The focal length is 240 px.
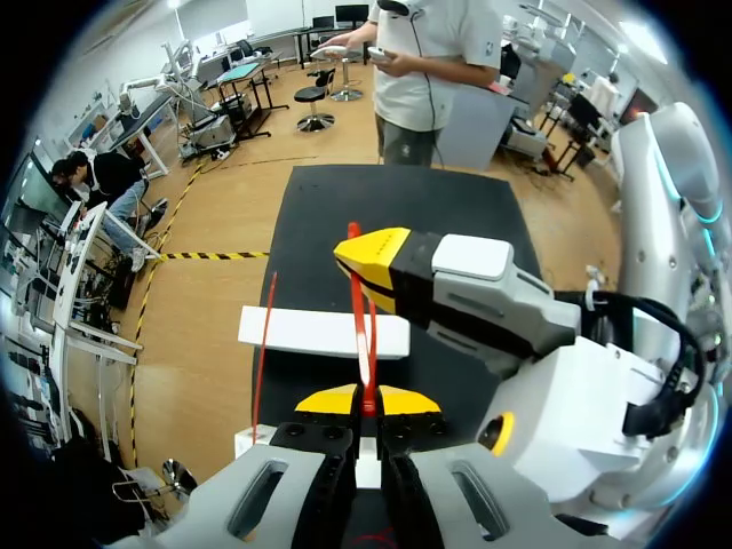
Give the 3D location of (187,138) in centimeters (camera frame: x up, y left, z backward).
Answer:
(163.0, 208.7, -176.7)

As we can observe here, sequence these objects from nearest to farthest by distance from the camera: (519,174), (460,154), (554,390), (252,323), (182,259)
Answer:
(554,390), (252,323), (182,259), (460,154), (519,174)

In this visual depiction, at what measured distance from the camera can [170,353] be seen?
1.12 m

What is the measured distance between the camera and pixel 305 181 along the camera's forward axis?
618 mm

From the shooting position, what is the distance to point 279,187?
160.6 cm

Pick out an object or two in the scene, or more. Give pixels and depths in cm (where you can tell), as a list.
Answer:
- white block (325, 331): 36.1 cm
- thin red tape (361, 326)
- black table (456, 206): 59.9 cm

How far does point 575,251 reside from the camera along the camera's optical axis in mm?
1514

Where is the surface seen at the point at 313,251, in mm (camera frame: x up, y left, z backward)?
(72, 130, -536)

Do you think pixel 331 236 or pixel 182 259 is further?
pixel 182 259

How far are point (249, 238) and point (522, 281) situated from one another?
1.62m

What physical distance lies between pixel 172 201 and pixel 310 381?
2.29 meters

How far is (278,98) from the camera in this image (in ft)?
7.28

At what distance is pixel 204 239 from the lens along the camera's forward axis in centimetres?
143.3

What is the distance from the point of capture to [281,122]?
6.460 ft

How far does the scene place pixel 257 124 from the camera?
1910mm

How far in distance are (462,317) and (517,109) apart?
2.58 meters

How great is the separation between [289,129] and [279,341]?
230.5cm

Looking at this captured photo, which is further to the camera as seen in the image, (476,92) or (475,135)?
(475,135)
